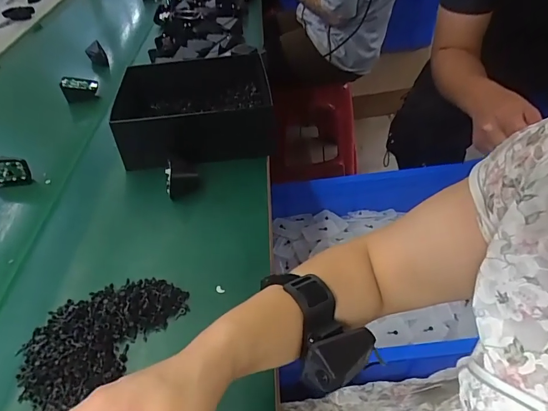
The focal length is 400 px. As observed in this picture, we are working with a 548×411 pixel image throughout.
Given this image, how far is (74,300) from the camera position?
420 millimetres

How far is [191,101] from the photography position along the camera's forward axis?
0.683 meters

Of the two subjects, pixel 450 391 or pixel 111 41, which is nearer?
pixel 450 391

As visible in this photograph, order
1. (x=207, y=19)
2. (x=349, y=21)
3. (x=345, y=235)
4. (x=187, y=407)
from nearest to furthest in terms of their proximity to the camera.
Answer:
(x=187, y=407) < (x=345, y=235) < (x=207, y=19) < (x=349, y=21)

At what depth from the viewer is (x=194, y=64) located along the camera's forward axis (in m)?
0.647

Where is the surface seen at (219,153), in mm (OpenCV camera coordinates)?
(-85, -81, 613)

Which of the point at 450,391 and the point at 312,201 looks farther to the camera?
the point at 312,201

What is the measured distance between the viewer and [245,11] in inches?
40.02

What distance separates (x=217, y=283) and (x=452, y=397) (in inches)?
9.65

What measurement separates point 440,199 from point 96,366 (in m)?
0.336

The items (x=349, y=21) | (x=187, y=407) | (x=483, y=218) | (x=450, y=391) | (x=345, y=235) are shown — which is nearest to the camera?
(x=187, y=407)

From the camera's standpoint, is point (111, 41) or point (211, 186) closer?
point (211, 186)

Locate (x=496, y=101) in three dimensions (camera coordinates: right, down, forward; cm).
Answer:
(31.2, -14.6, 58.5)

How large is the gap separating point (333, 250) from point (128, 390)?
20.8 cm

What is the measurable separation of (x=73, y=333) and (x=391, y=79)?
1.440 m

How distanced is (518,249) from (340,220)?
577 millimetres

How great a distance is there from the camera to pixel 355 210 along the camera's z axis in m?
0.848

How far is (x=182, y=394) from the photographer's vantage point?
0.749 ft

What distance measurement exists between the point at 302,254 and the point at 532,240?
54.5cm

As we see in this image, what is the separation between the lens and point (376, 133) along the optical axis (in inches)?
67.75

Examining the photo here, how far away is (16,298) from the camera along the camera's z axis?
1.406ft

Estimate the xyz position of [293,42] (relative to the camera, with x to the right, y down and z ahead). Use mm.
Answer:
(56, -484, 1190)

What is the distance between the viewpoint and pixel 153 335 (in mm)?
397
